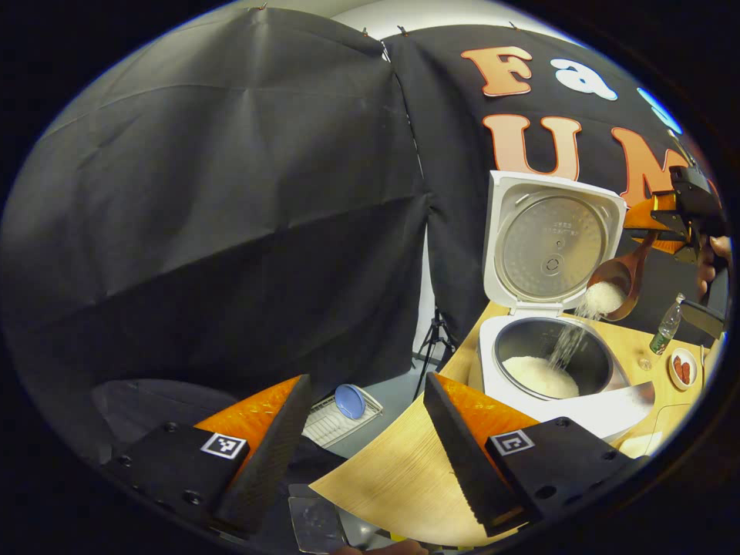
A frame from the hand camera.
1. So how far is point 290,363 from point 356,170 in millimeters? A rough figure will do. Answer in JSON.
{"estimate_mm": 642}
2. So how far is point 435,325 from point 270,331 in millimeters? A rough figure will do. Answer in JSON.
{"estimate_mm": 973}
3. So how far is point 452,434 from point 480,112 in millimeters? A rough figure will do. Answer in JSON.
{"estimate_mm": 1004}
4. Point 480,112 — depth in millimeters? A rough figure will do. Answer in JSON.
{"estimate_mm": 634}
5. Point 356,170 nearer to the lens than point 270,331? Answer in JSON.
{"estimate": false}
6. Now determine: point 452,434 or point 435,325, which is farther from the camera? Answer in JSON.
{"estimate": "point 435,325"}
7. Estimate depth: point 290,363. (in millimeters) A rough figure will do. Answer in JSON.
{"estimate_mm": 636}
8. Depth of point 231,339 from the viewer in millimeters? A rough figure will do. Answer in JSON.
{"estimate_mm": 445}
